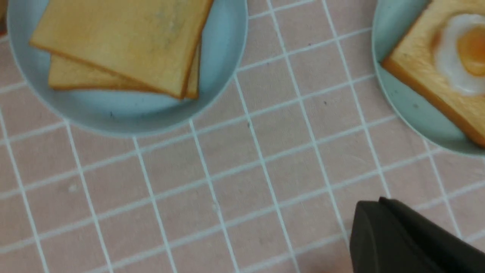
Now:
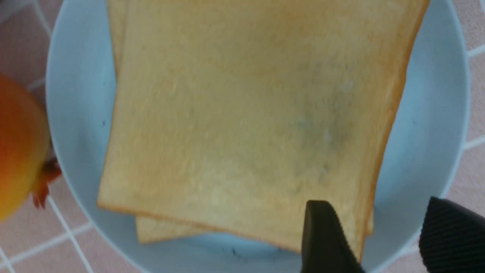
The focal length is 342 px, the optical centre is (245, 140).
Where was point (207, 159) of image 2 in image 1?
[102, 29]
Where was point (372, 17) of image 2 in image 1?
out of view
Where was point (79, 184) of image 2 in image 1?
[18, 43]
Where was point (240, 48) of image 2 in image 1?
out of view
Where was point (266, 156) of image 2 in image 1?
[137, 32]
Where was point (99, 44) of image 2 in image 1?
out of view
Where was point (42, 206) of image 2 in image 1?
out of view
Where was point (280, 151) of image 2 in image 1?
[145, 30]
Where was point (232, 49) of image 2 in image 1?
out of view
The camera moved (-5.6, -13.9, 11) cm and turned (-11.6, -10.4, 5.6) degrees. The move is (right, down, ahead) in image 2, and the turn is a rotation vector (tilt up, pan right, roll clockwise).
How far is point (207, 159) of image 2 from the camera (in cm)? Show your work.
Same point in image 1: (102, 29)
Lens distortion: small
Corrected for the turn = (102, 29) rotated by (11.6, 10.4, -5.6) degrees = (148, -32)
Disparity in y = -32 - 159 = -191 px
Pixels from centre = -32 - 140 = -172 px
Depth = (focal length * move down - pixels from centre * move ahead) / disparity = (342 * (-13.9) - (-172) * 11) / (-191) = (-4753.8 - (-1892)) / (-191) = -2861.8 / (-191) = 15.0 cm
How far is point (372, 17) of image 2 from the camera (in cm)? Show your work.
Same point in image 1: out of view, so can't triangulate
Estimated depth ~ 13.6 cm
